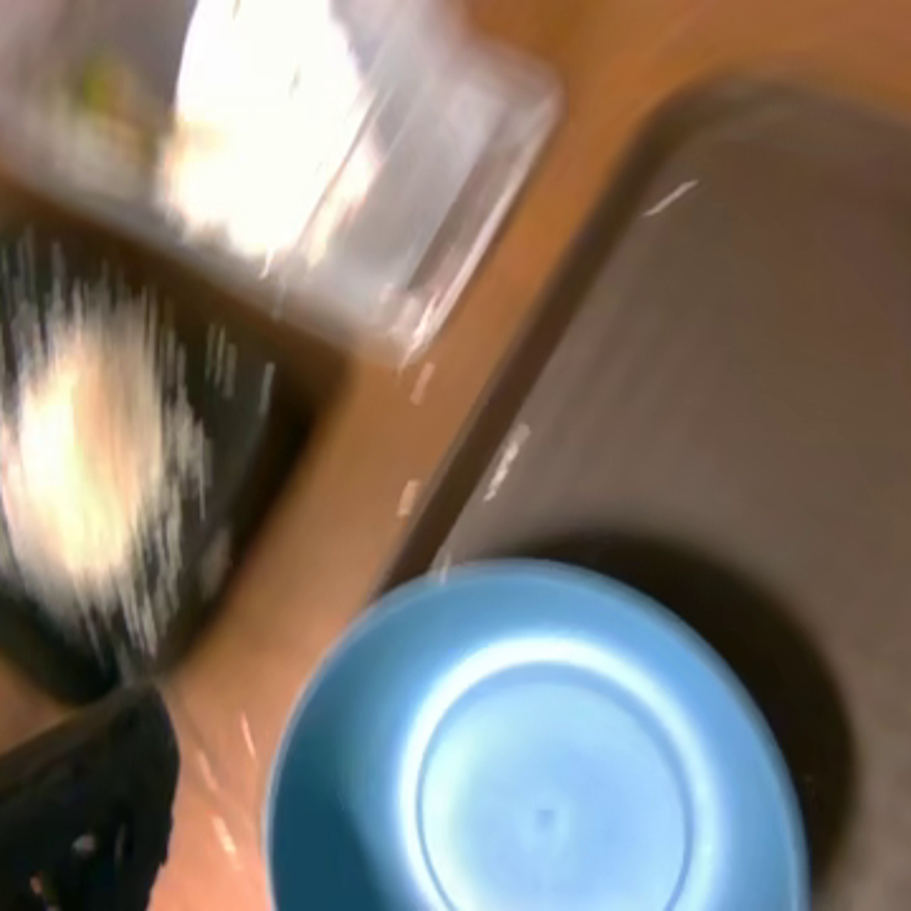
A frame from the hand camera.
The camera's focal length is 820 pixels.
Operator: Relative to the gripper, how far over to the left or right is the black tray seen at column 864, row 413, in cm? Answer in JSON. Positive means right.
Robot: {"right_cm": 11.8}
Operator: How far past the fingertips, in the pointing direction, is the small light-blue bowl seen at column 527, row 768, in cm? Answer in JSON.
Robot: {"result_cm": 18.4}
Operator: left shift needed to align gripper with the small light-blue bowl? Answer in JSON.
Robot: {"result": true}
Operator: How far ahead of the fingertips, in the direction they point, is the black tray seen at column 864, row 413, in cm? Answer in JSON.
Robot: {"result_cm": 23.2}
